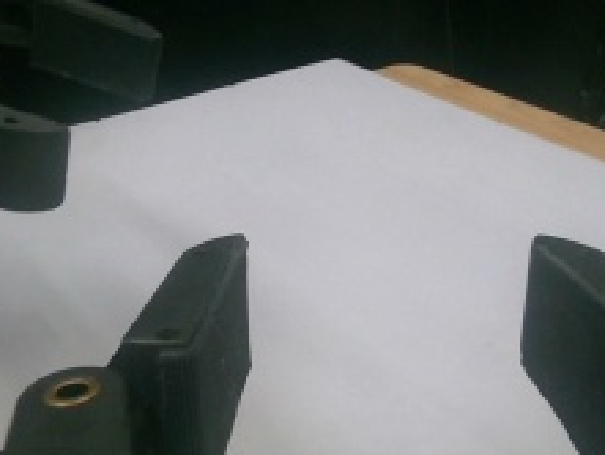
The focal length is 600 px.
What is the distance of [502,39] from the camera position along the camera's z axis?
1418 millimetres

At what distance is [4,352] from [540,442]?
22.0 cm

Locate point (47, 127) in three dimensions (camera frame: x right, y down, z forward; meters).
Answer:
(-0.056, -0.022, 0.133)

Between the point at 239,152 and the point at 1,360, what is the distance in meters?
0.214

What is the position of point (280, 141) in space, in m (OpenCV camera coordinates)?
(-0.015, -0.062, 0.431)

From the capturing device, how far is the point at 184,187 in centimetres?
37.2

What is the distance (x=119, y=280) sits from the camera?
294mm

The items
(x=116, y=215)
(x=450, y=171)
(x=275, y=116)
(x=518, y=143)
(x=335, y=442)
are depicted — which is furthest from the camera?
(x=275, y=116)

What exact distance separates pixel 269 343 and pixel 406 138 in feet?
0.769

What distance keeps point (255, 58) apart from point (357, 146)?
0.845 metres

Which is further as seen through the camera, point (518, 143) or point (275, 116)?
point (275, 116)

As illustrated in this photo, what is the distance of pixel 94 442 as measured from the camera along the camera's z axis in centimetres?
5.8

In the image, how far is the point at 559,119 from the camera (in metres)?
0.520

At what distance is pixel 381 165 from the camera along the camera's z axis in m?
0.402

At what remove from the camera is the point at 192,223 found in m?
0.339

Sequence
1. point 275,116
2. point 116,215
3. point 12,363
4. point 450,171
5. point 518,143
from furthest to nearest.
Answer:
point 275,116, point 518,143, point 450,171, point 116,215, point 12,363

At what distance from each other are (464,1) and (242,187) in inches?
47.39

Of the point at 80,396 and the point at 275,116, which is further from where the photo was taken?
the point at 275,116

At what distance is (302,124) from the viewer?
0.457 meters

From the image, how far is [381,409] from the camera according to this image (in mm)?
231

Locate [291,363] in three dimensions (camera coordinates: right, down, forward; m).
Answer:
(-0.004, 0.058, 0.251)

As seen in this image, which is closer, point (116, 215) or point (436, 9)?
point (116, 215)

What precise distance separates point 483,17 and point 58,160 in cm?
143.3
